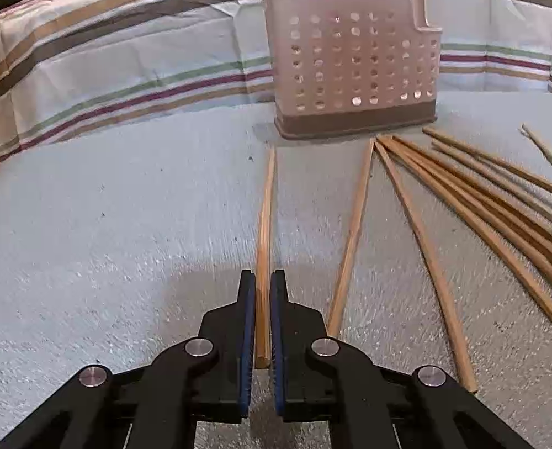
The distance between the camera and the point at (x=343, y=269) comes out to 19.0 centimeters.
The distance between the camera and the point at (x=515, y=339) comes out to 13.7 centimeters.
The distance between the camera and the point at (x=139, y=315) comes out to 17.4 centimeters.
